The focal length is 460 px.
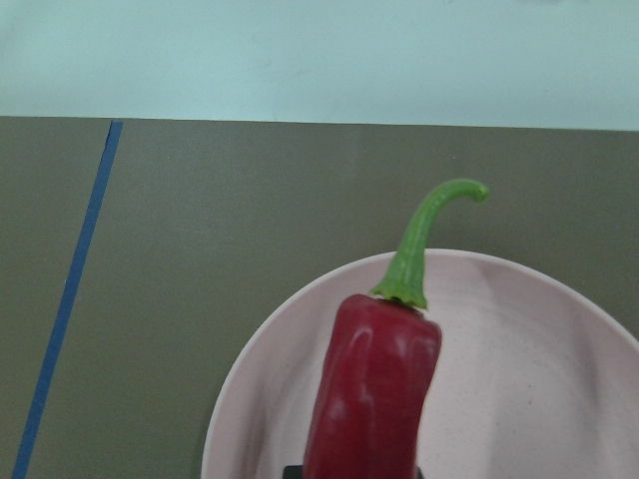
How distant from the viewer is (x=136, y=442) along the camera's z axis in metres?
0.255

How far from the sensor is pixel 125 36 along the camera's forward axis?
47.3cm

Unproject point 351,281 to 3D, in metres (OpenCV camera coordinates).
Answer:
(0.015, 0.019, 0.217)

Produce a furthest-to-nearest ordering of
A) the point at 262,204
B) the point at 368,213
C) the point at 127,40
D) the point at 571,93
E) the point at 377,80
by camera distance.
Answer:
the point at 127,40 → the point at 377,80 → the point at 571,93 → the point at 262,204 → the point at 368,213

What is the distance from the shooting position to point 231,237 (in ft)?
0.886

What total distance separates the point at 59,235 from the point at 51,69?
269 millimetres

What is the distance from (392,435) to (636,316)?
14.4 cm

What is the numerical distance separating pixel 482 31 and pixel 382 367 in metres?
0.336

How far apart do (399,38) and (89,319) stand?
31.7 centimetres

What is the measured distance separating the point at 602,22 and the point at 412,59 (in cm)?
13.8

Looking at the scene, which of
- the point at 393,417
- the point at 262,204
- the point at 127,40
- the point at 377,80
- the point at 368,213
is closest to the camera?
the point at 393,417

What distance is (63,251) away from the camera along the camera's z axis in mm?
304

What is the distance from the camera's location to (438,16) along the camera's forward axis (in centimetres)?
38.0

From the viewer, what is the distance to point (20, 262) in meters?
0.313

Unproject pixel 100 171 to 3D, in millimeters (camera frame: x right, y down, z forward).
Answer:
(-148, -48, 313)

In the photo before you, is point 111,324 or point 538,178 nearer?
point 538,178

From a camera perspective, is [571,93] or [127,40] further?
[127,40]

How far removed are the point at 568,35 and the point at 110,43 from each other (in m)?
0.424

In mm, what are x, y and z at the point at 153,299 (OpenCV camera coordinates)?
(-99, 35, 275)

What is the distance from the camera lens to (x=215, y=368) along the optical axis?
0.252 meters

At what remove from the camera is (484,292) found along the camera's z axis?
209mm

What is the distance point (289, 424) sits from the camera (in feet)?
0.740

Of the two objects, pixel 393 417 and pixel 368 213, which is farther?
pixel 368 213
